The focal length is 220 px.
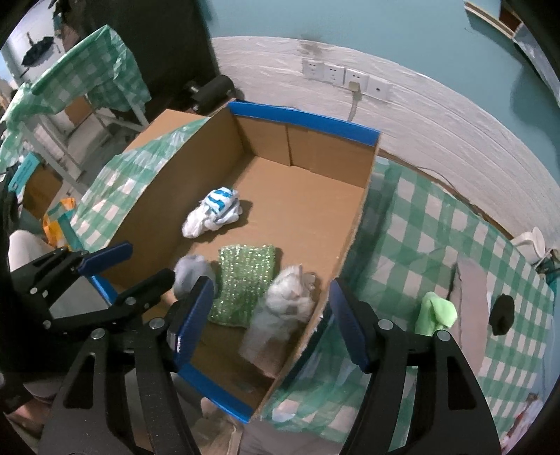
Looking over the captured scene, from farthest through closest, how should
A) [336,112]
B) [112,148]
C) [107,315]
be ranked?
[112,148] → [336,112] → [107,315]

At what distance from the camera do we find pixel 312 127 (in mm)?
251

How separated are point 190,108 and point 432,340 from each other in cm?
112.1

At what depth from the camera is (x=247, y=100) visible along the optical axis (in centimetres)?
98.9

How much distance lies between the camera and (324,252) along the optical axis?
271 mm

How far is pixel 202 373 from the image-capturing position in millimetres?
144

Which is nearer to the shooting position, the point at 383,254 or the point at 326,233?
the point at 383,254

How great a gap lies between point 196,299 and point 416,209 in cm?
31.9

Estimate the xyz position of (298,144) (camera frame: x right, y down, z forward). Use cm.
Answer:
(4.0, -11.9, 29.4)

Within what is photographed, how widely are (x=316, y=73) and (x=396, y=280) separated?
76.4 centimetres

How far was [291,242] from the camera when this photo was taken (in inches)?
11.22

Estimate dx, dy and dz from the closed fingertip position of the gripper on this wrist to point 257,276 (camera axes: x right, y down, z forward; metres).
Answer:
(-0.017, 0.023, 0.125)

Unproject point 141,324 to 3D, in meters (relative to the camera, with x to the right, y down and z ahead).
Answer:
(-0.075, 0.057, 0.100)

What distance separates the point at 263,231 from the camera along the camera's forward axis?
0.983 feet

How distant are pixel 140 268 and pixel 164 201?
9.6 cm

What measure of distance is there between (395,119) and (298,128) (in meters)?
0.593

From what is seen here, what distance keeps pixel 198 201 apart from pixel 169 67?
80.4 cm

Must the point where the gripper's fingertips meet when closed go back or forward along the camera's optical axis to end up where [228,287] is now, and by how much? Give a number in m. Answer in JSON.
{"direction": "forward", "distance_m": 0.126}

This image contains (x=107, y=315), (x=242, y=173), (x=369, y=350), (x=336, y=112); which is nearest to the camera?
(x=369, y=350)

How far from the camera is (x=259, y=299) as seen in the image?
0.740 feet

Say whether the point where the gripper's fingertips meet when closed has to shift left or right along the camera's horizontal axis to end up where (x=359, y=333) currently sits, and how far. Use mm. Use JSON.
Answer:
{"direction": "right", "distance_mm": 33}

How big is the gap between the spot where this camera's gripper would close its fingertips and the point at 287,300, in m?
0.085

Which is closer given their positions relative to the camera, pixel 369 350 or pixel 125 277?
pixel 369 350

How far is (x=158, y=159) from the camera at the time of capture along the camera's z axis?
40.7cm

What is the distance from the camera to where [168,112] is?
1.540 feet

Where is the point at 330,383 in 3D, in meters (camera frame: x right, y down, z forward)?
(0.069, 0.180, 0.193)

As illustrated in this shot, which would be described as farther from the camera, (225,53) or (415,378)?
(225,53)
